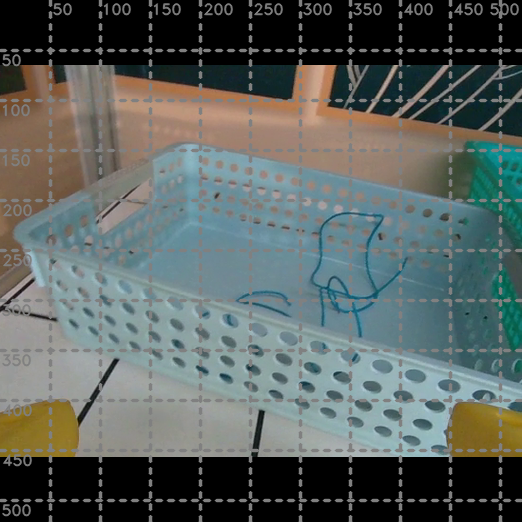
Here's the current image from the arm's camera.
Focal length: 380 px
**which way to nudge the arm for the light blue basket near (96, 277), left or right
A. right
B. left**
B. left

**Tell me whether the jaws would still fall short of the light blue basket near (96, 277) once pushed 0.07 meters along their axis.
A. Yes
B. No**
A. Yes

